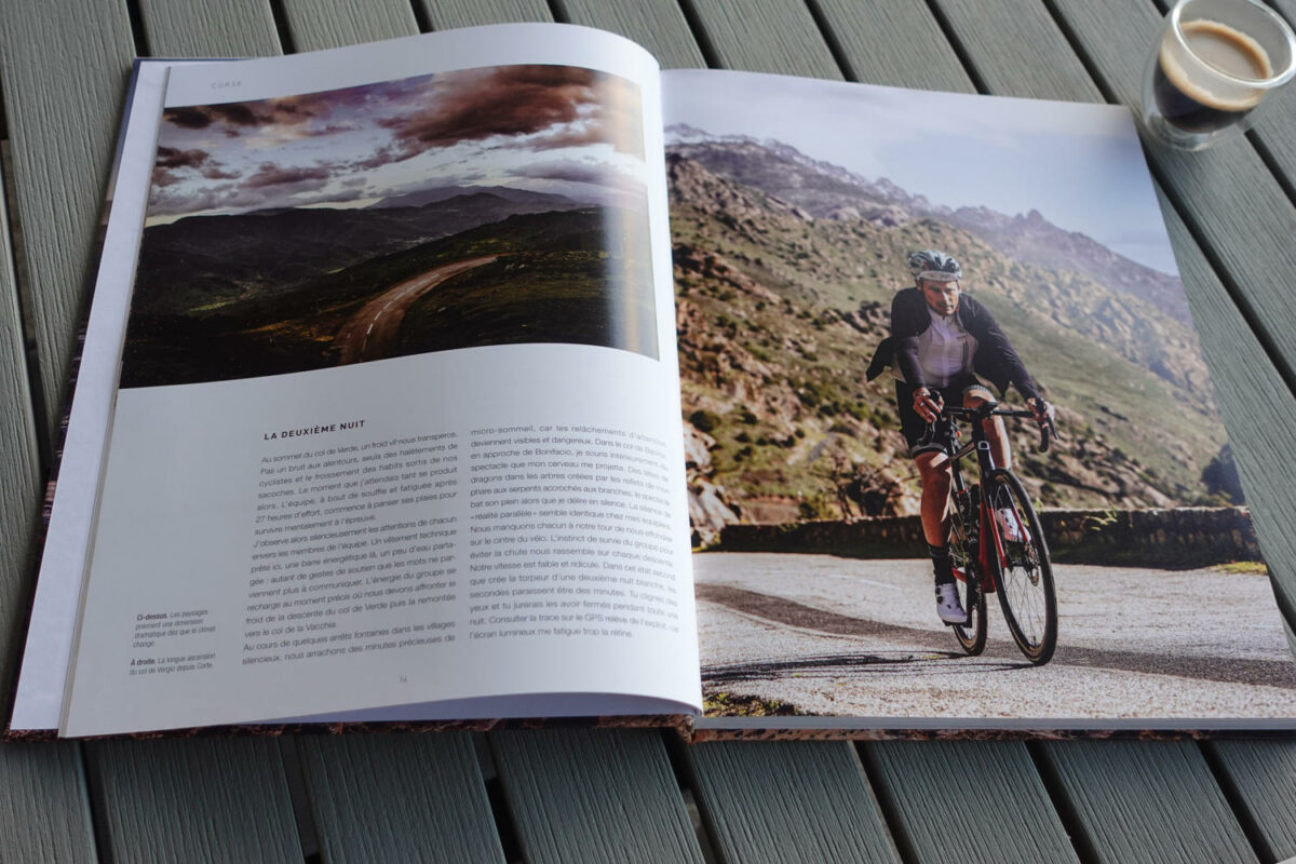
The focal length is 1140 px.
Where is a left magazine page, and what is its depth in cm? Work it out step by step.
Position in the image: (397, 400)
Edges: (315, 715), (491, 31)
Size in pixels = sqrt((491 - 315)^2 + (715 - 31)^2) = 706 px
Real size ≈ 26.0 cm
Depth = focal length * real size / size in pixels = 1140 * 26.0 / 706 = 42.0 cm
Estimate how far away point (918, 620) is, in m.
0.414
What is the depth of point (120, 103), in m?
0.488
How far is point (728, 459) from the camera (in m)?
0.438
